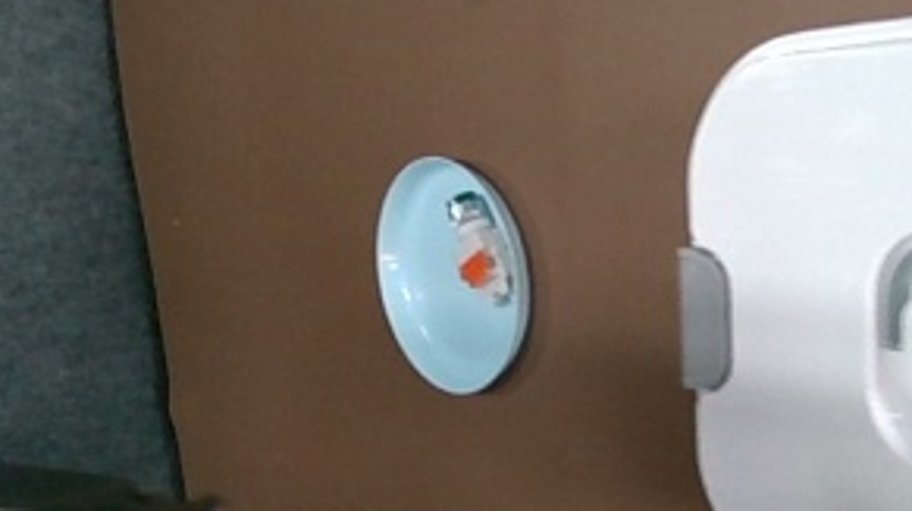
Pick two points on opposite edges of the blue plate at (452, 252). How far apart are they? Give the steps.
Real size ≈ 18.1 cm
Edge pixels: (452, 161), (452, 390)
Apparent size = 390 - 161 = 229 px
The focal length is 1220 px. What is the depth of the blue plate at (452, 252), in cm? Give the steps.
Depth = focal length × real size / apparent size = 1220 × 18.1 / 229 = 96.4 cm
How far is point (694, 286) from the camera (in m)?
0.545
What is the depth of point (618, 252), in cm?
80.9
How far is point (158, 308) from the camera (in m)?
1.500
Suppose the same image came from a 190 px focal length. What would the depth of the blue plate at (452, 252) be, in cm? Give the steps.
Depth = focal length × real size / apparent size = 190 × 18.1 / 229 = 15.0 cm
